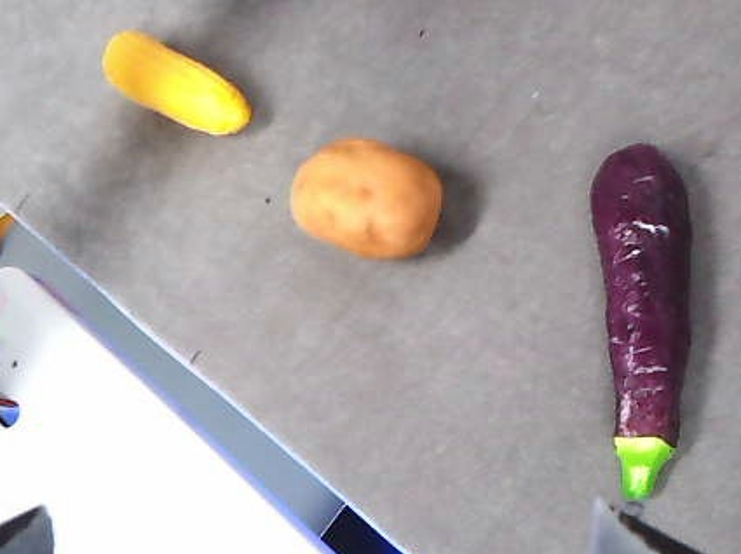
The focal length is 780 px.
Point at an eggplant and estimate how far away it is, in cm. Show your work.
Position in the image: (644, 298)
Edges: (634, 145), (665, 464)
Size in the image = √((665 − 634)² + (464 − 145)²) = 321 px
Actual size ≈ 15.3 cm
Distance from the camera = focal length × actual size / size in the image = 780 × 15.3 / 321 = 37.2 cm
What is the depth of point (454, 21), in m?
0.483
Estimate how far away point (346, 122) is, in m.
0.500
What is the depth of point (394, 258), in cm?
46.2
